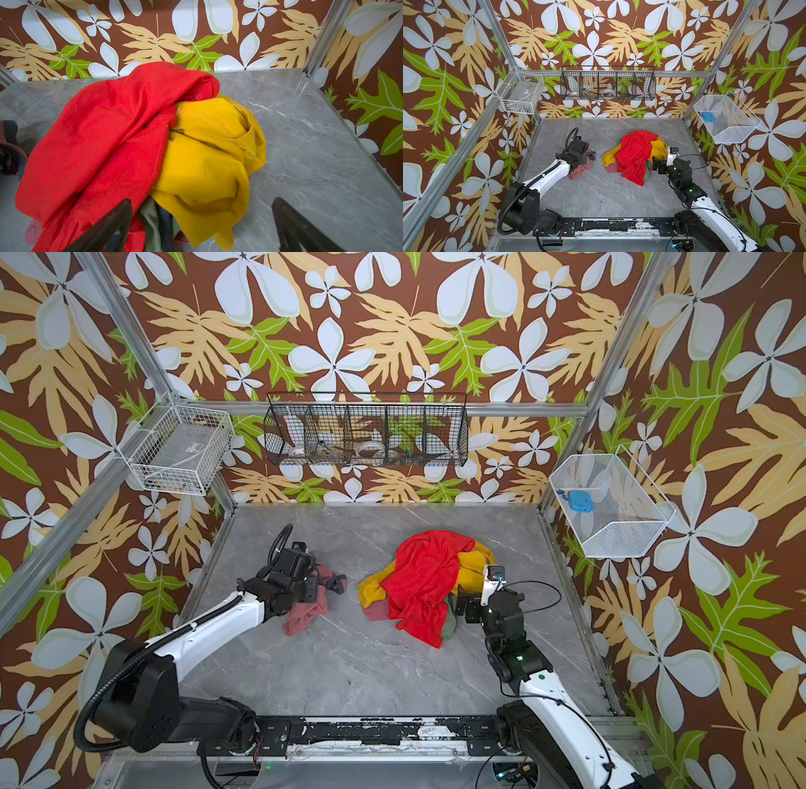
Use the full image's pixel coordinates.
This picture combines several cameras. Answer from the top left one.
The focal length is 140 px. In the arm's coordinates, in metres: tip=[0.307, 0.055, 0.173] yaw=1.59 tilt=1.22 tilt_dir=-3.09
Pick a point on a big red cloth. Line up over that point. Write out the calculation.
Big red cloth: pixel (98, 135)
Spot straight below the gripper: (206, 226)
Gap right in the image: about -0.118 m
Gap up in the image: about 0.076 m
Image right, in the arm's axes = (cos(yaw), sin(yaw)) = (cos(1.59), sin(1.59)) = (-0.019, 1.000)
Image up, in the arm's axes = (-sin(yaw), cos(yaw)) = (-1.000, -0.019)
Move = gap right * image right + gap up * image up = -0.118 * (-0.019, 1.000) + 0.076 * (-1.000, -0.019) = (-0.074, -0.119) m
Goal = tip + move = (0.307, 0.055) + (-0.074, -0.119) = (0.233, -0.064) m
Distance to move = sqrt((-0.074)^2 + (-0.119)^2) = 0.140 m
Lined up before the move (within 0.02 m)? 0.140 >= 0.02, so no
